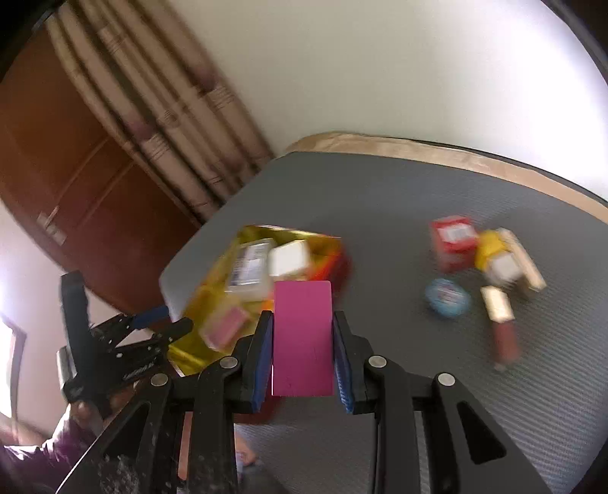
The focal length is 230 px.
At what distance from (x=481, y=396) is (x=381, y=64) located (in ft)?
1.664

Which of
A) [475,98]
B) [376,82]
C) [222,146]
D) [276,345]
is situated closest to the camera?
[276,345]

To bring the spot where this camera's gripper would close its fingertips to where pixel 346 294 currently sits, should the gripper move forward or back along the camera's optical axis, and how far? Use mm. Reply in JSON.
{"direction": "forward", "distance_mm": 152}

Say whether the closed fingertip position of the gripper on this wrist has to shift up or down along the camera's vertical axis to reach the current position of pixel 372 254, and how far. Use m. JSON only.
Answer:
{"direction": "up", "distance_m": 0.041}

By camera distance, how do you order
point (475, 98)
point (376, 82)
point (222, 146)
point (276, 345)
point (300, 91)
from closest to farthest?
point (276, 345), point (475, 98), point (376, 82), point (300, 91), point (222, 146)

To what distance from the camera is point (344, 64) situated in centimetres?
35.1

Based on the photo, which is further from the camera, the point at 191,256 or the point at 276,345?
the point at 191,256

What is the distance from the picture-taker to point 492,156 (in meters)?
0.306

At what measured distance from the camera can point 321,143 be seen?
1.891 ft

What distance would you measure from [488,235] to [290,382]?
0.256m

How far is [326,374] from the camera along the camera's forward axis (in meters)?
0.101

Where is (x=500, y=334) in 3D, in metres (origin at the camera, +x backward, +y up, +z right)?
(-0.165, -0.076, 0.194)

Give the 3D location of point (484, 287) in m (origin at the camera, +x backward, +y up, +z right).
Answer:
(-0.206, -0.033, 0.200)

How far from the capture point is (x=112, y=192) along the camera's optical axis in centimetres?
58.0

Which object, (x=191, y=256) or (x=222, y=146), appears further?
(x=222, y=146)

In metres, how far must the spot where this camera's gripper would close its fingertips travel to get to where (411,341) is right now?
0.158

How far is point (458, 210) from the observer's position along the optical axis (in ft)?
0.920

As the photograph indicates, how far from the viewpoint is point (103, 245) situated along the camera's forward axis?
2.051 ft

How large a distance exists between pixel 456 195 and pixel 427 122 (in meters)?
0.178

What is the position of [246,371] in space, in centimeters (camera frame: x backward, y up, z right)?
(-7.4, -3.9, -2.0)

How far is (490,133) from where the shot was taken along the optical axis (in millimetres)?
273

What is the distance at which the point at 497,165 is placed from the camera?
28.6 cm

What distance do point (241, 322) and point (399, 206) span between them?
27.6 cm

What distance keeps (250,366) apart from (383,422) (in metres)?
0.049

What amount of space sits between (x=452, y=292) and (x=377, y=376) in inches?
7.25

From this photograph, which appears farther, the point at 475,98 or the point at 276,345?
the point at 475,98

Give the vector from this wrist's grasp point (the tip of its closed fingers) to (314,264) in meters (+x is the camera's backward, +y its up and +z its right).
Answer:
(-0.179, 0.028, 0.011)
